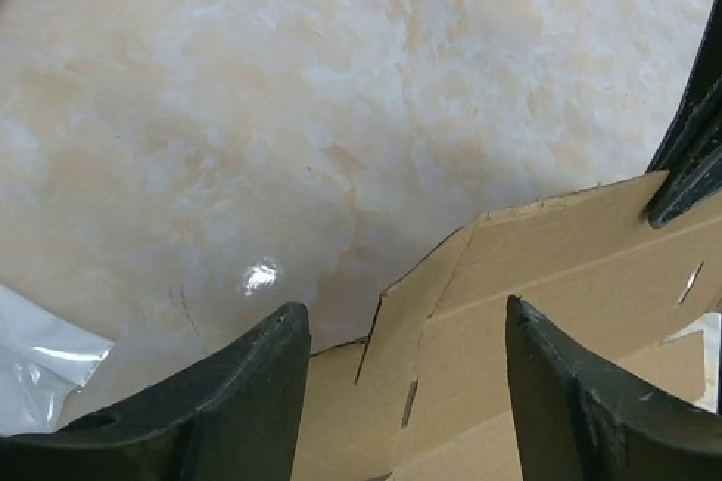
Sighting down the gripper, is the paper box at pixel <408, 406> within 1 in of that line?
No
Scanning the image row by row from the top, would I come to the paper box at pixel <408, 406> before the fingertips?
No
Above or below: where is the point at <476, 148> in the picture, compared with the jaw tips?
Above
